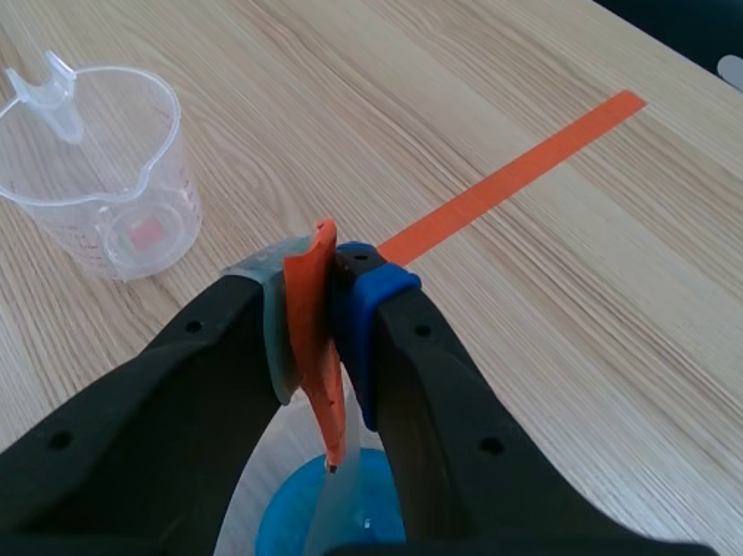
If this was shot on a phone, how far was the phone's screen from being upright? 60 deg
